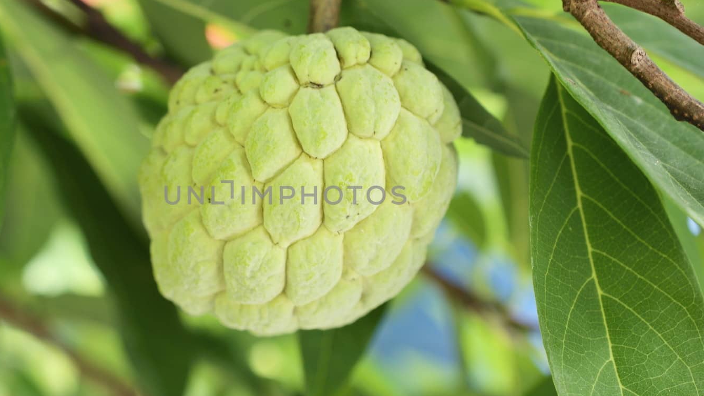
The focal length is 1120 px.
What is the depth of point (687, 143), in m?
0.250
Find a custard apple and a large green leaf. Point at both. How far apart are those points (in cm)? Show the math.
Custard apple: pixel (299, 179), depth ≈ 24.1 cm
Large green leaf: pixel (262, 1), depth ≈ 30.1 cm
Difference in the image plane ≈ 4.9 cm
Depth difference = 30.1 − 24.1 = 6.0 cm
Total distance = √(difference in the image plane² + depth difference²) = √(4.9² + 6.0²) = 7.7 cm
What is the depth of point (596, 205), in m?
0.256
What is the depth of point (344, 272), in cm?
25.4
